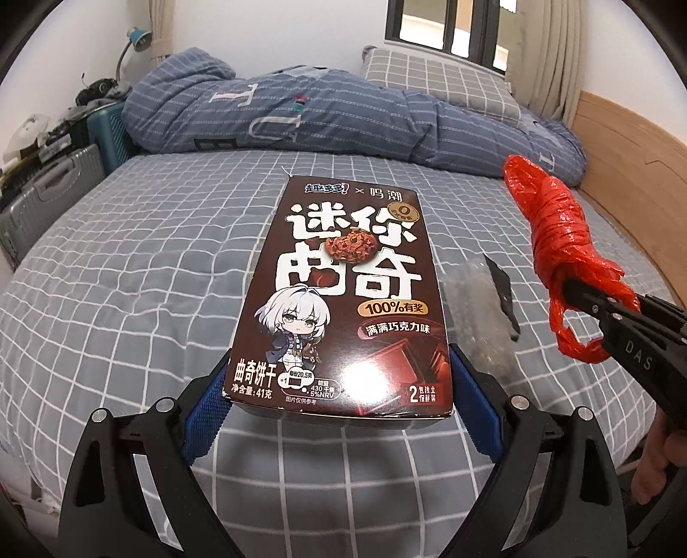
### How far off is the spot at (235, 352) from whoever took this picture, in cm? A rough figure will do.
Maybe 10 centimetres.

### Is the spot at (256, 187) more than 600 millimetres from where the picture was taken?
no

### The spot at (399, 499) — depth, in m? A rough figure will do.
I'd estimate 0.14 metres.

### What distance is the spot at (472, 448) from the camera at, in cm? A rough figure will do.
Maybe 16 centimetres.

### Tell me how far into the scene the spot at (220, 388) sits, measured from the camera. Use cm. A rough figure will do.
Depth: 9 centimetres.

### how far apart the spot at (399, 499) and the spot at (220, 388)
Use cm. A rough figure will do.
About 15 centimetres apart.

